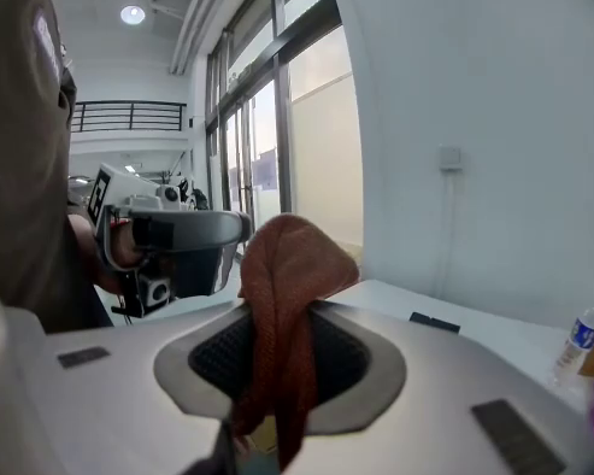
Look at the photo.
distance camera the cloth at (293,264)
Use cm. 10.6
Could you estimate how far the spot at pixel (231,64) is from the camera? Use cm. 203.2
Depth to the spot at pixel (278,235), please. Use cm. 10.9
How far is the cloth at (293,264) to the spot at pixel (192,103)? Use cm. 449.6
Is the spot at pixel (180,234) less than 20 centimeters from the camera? yes
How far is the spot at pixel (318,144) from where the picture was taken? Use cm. 129.7
